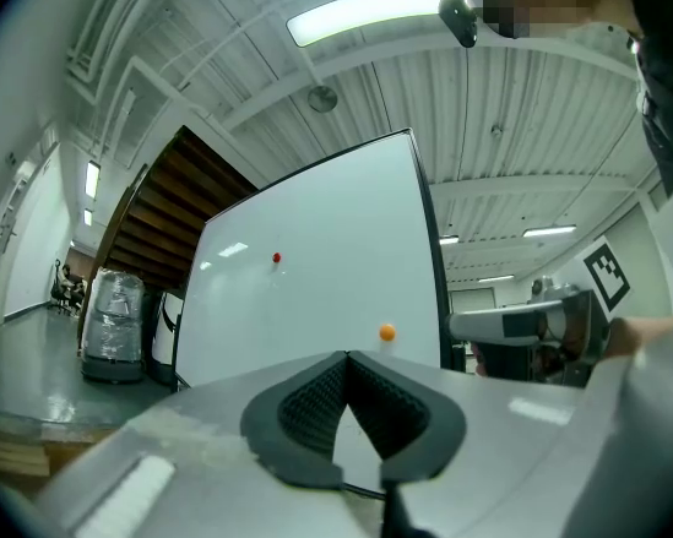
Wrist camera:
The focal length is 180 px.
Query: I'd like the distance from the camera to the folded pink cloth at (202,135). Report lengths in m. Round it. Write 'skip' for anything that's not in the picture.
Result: skip
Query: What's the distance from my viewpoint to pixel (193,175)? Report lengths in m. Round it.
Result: 1.6 metres
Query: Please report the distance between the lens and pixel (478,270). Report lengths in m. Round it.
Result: 4.3 metres
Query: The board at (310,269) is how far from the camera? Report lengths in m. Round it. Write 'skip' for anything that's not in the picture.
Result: 0.4 metres
